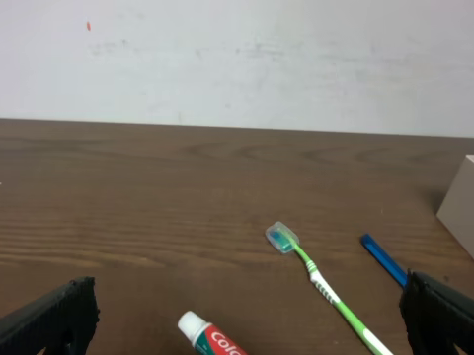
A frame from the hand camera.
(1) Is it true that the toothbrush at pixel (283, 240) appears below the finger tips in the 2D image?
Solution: No.
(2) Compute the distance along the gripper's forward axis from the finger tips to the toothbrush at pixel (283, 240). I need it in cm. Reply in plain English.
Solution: Moving straight along its axis, the tool tip reaches the level of the toothbrush at pixel (283, 240) after 21.1 centimetres.
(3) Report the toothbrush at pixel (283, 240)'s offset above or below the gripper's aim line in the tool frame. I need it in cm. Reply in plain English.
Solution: The up/down offset of the toothbrush at pixel (283, 240) from the tool axis, in gripper coordinates, is 14.0 centimetres down.
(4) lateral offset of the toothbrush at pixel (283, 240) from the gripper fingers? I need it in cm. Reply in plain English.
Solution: Seen from the wrist camera, the toothbrush at pixel (283, 240) is offset from the fingertips by 4.4 centimetres to the right.
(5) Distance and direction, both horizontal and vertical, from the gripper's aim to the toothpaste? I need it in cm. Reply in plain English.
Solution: The end effector points straight at the toothpaste after shifting 3.5 centimetres to the left and 13.7 centimetres down.
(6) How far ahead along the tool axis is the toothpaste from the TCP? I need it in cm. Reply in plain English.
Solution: The remaining forward travel before the fingers are even with the toothpaste is 9.4 centimetres.
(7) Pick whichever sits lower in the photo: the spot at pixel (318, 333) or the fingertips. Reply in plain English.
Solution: In the photo, the spot at pixel (318, 333) appears lower than the fingertips.
